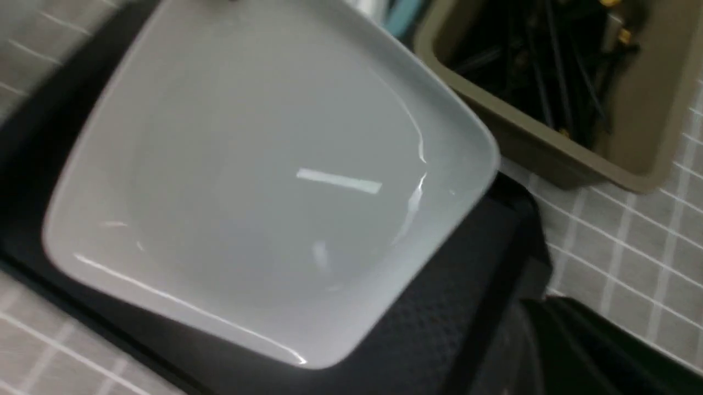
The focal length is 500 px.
In camera coordinates, the surface at (x=623, y=123) has a depth of 49.6 centimeters.
From the surface at (x=522, y=190) to the surface at (x=13, y=121) it is 43.2 centimeters.
The camera's distance to the surface at (x=667, y=327) is greater than its distance to the surface at (x=593, y=159) by 6.1 centimeters.
The camera sees the surface at (x=87, y=120) at a depth of 43.1 centimeters.
The nearer to the camera, of the surface at (x=522, y=190) and the surface at (x=21, y=105), is the surface at (x=21, y=105).
The photo places the surface at (x=13, y=121) at a depth of 39.2 centimeters.
Taking depth into account, the surface at (x=667, y=327) and the surface at (x=623, y=123) are 19.8 centimeters apart.
